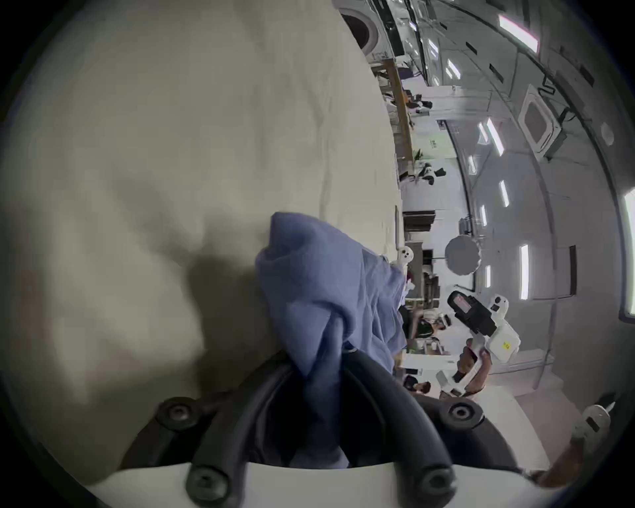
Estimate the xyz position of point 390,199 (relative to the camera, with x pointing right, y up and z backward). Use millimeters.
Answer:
(252, 189, -602)

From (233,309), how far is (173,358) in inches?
1.61

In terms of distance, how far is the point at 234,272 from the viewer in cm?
9.1

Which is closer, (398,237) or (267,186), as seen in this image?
(267,186)

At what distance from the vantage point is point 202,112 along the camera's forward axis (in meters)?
0.063

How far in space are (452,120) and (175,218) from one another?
8.198 meters

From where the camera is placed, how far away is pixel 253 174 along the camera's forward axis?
100mm

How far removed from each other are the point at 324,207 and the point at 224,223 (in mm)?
112

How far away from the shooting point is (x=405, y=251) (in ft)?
2.313

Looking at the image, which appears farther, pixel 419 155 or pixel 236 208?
pixel 419 155

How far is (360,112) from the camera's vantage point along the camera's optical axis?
32.3cm

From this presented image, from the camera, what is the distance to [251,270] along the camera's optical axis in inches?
3.97

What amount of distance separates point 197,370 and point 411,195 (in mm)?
5111

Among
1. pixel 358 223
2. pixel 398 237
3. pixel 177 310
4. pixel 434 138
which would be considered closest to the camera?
pixel 177 310

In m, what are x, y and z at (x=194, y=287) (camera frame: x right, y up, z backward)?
(-0.054, -0.015, -0.071)

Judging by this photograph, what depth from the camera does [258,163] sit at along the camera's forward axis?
0.337 ft

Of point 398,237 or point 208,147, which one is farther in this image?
point 398,237

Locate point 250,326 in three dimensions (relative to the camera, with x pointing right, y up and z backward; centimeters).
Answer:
(-3.9, -4.1, -9.8)

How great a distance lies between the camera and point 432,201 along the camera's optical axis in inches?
163.79

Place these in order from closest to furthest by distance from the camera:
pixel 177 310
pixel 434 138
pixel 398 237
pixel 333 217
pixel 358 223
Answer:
1. pixel 177 310
2. pixel 333 217
3. pixel 358 223
4. pixel 398 237
5. pixel 434 138

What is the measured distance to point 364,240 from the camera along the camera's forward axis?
0.311 m

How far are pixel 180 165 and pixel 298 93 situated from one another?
135mm

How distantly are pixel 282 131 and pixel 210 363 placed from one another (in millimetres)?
154
